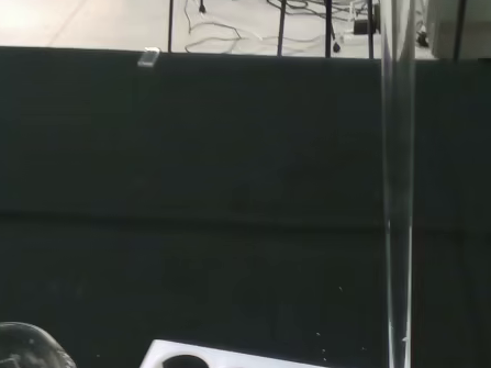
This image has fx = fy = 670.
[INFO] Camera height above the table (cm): 37.3
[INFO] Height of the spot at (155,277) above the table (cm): 0.0
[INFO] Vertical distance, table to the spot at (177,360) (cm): 8.3
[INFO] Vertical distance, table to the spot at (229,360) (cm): 8.8
